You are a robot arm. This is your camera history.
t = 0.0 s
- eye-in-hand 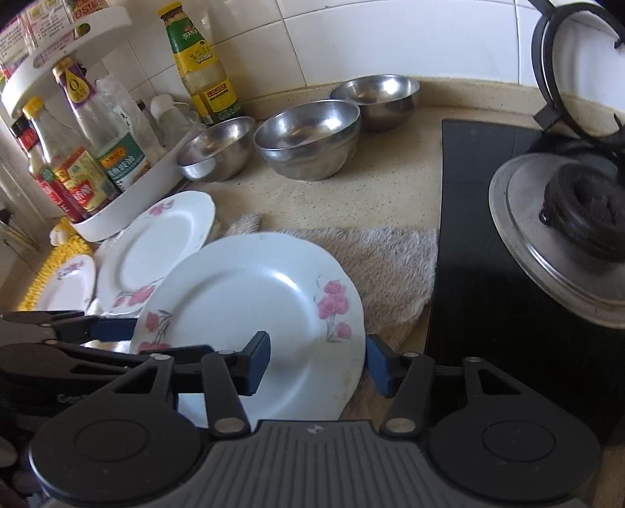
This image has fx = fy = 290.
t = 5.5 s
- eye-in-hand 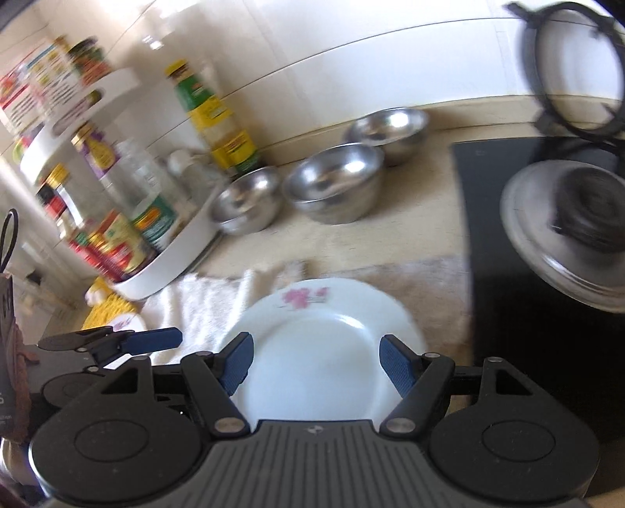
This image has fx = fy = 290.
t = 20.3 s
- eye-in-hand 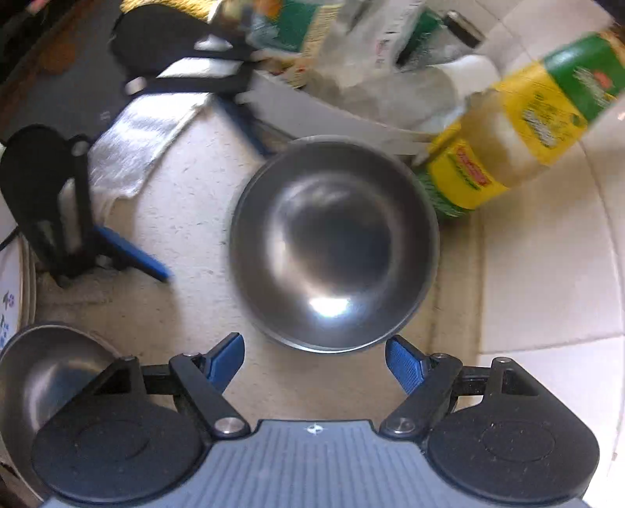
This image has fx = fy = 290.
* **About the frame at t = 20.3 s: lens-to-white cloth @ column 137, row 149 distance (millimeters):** 183
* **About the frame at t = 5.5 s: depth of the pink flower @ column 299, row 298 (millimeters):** 242
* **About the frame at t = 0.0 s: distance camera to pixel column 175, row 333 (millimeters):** 198
